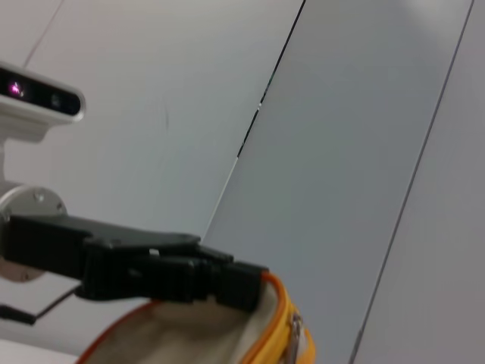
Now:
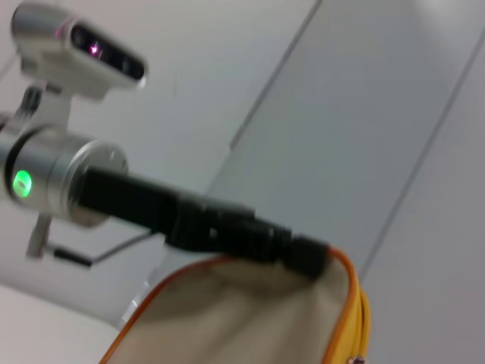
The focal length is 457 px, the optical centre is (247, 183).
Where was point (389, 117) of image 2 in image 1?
[391, 119]
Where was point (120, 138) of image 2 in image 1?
[124, 182]
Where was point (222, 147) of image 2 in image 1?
[230, 176]
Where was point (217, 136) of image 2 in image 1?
[223, 166]
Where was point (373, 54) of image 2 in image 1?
[367, 57]
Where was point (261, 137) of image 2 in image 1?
[266, 160]
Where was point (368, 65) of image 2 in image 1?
[364, 70]
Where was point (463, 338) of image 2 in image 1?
out of view
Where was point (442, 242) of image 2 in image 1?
[464, 245]
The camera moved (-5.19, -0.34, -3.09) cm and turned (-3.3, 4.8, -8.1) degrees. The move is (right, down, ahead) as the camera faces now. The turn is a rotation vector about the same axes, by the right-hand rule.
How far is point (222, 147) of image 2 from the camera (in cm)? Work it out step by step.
Same point in image 1: (230, 176)
Lens distortion: small
With the camera's turn undone = (230, 176) rotated by (3.3, -4.8, 8.1) degrees = (195, 144)
Disparity in x = 195 − 222 = -27 px
Pixels from centre = 195 − 247 = -52 px
Depth = (focal length × move right − pixels from centre × move ahead) / disparity = (457 × (-5.19) − (-52) × (-3.09)) / (-27) = (-2371.83 − 160.68) / (-27) = -2532.51 / (-27) = 93.8 cm
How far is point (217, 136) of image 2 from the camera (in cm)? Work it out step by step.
Same point in image 1: (223, 166)
Lens distortion: small
With the camera's turn undone = (223, 166) rotated by (3.3, -4.8, 8.1) degrees = (189, 133)
Disparity in x = 189 − 217 = -28 px
Pixels from centre = 189 − 247 = -58 px
Depth = (focal length × move right − pixels from centre × move ahead) / disparity = (457 × (-5.19) − (-58) × (-3.09)) / (-28) = (-2371.83 − 179.22) / (-28) = -2551.05 / (-28) = 91.1 cm
